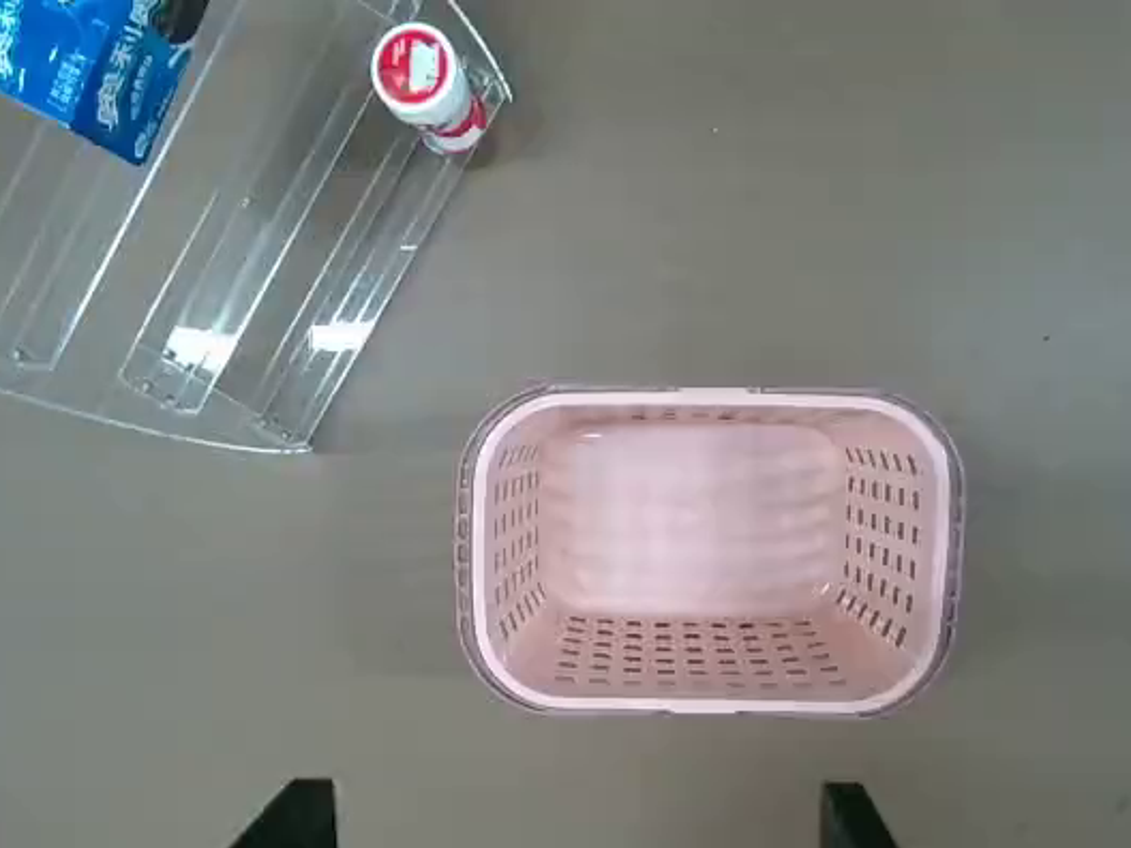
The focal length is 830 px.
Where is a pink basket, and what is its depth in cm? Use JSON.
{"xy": [682, 551], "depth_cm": 66.7}
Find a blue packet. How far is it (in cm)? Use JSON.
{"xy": [97, 65], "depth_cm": 38.1}
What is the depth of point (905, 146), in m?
0.626
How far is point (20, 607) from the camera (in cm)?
68.3
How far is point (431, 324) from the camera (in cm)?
64.8
